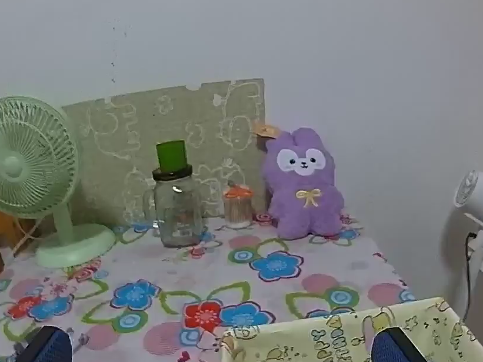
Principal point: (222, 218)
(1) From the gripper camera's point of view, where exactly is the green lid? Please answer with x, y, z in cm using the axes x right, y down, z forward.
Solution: (-8.2, -12.0, 60.9)
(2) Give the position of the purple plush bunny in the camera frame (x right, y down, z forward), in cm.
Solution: (14.9, -4.3, 61.8)
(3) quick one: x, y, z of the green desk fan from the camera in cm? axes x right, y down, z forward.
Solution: (-31.3, -12.4, 50.3)
